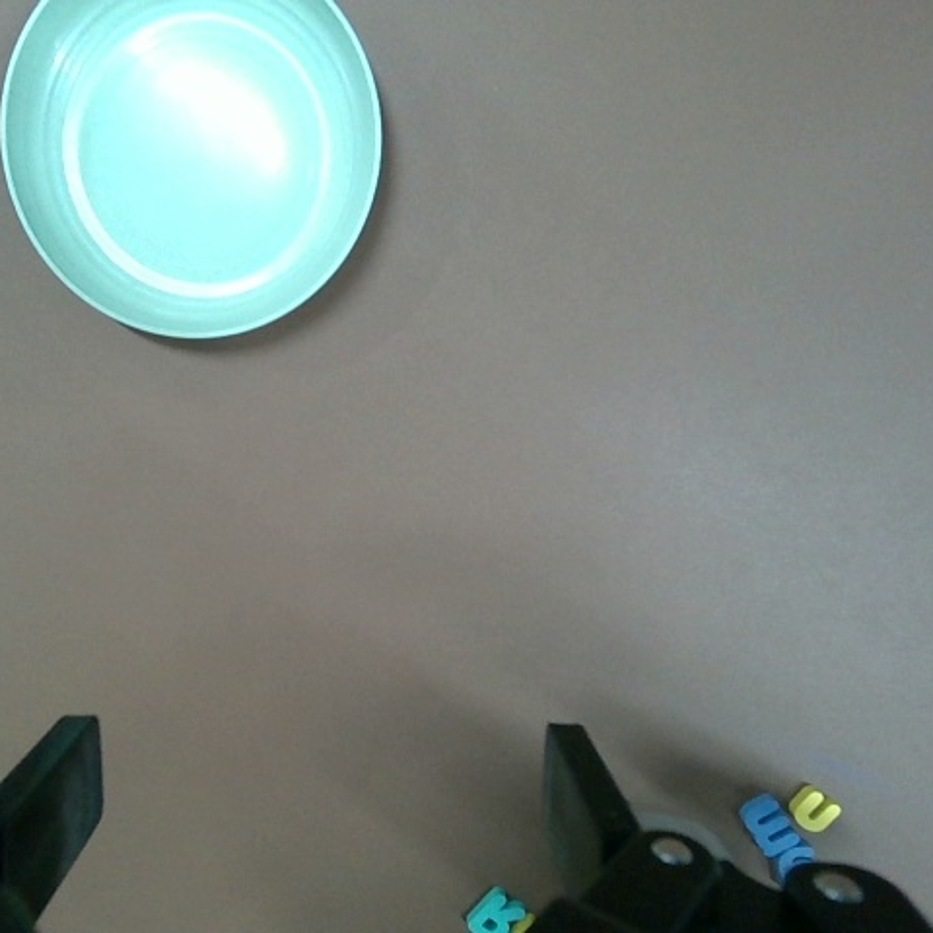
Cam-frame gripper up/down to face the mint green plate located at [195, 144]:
up
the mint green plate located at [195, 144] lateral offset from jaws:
left 8.5 cm
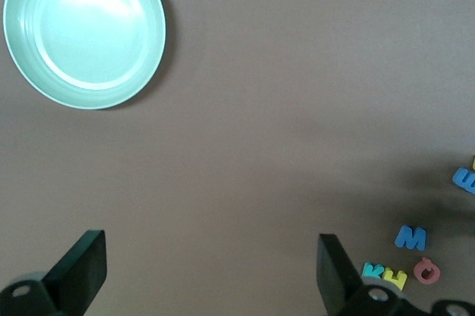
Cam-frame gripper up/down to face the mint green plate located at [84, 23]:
up
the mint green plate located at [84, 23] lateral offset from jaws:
left 17.7 cm
